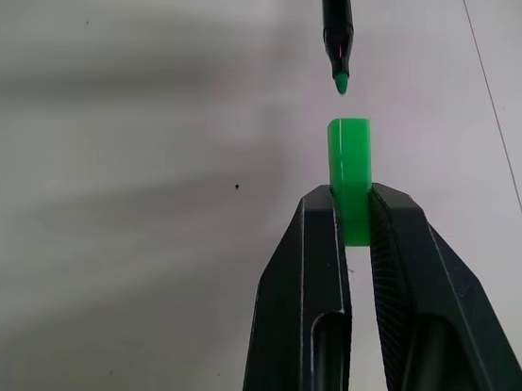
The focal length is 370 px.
* **the cap at (350, 154) breadth:** 1 centimeter
* **lens-to-cap at (350, 154) distance:** 10 centimeters
* **the cap at (350, 154) maximum length:** 3 centimeters
